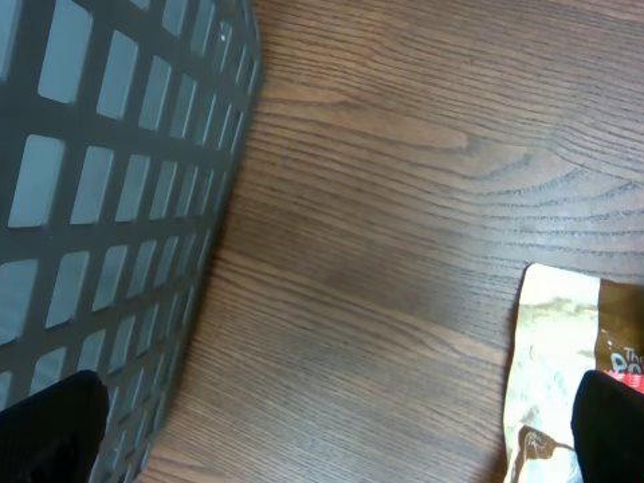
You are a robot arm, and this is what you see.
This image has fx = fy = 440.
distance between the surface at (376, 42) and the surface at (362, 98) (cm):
3.7
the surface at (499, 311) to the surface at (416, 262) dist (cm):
6.1
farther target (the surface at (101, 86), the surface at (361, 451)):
surface at (361, 451)
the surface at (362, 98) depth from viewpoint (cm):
28.5
